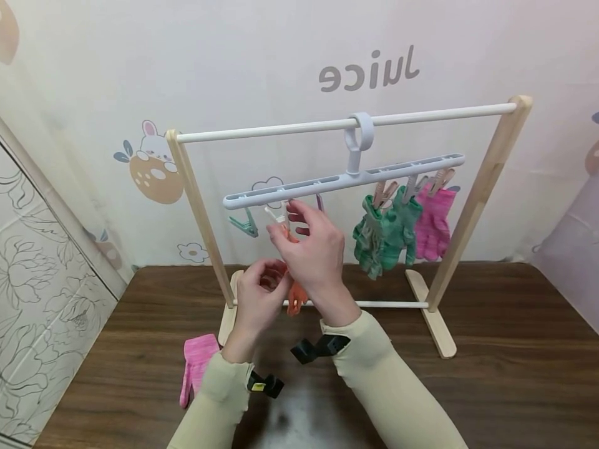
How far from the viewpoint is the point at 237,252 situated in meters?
0.755

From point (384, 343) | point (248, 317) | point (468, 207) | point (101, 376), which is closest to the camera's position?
point (384, 343)

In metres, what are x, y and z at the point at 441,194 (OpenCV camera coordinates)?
(0.231, -0.055, 0.525)

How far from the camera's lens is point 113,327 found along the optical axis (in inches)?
24.69

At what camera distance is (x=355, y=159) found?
41.7 centimetres

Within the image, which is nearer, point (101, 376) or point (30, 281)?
point (30, 281)

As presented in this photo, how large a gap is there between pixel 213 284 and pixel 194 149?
1.266ft

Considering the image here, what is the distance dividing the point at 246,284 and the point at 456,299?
486 mm

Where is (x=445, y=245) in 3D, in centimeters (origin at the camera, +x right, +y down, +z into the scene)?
(25.7, 4.1, 56.6)

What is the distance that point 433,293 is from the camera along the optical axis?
2.040 ft

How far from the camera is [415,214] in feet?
1.669

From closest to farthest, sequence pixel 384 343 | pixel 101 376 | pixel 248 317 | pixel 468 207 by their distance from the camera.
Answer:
1. pixel 384 343
2. pixel 248 317
3. pixel 468 207
4. pixel 101 376

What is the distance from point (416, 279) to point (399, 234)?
0.209m

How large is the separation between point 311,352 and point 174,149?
1.140 feet

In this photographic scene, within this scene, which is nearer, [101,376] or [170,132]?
[170,132]

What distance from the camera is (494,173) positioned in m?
0.423

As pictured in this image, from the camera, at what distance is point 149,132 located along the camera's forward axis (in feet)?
1.649

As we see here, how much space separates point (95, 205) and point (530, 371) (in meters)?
0.911

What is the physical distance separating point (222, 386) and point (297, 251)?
22.5 centimetres

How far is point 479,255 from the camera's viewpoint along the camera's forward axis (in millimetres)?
802

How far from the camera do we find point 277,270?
463 millimetres

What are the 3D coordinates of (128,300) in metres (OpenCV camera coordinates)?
(-0.435, 0.216, 0.687)

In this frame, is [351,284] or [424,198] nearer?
[424,198]
